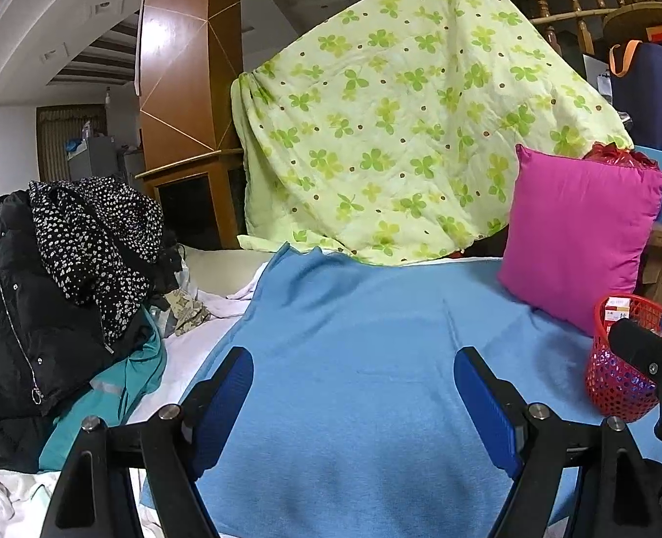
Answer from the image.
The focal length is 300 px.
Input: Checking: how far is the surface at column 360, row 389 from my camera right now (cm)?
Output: 47.7
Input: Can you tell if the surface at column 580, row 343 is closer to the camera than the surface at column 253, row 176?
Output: yep
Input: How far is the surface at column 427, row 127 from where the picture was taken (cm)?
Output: 103.9
